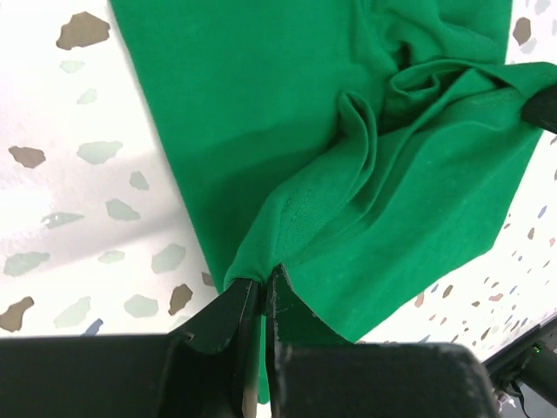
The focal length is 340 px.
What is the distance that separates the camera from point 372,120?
0.174 meters

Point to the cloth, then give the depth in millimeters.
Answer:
[365,183], 177 millimeters

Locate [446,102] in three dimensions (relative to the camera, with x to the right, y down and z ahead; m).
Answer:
(0.088, -0.059, 0.182)

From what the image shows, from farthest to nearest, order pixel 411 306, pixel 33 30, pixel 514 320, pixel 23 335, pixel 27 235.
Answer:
pixel 514 320, pixel 411 306, pixel 23 335, pixel 27 235, pixel 33 30

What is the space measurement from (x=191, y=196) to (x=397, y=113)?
0.119 meters

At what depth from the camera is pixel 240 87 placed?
155 millimetres

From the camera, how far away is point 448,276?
319 millimetres

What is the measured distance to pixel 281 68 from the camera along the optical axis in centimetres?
16.0

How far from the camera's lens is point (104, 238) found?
15.7cm

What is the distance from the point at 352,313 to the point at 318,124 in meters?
0.125

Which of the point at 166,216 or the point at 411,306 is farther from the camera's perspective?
the point at 411,306

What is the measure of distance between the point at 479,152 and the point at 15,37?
0.229 m

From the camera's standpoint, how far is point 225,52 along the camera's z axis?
14.7 centimetres

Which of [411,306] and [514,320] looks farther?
[514,320]

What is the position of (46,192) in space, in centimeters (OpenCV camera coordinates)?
(-9.9, -0.8, 13.9)

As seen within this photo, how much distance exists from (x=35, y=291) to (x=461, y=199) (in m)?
0.240

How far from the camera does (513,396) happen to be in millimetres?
541

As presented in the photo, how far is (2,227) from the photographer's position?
0.449 ft
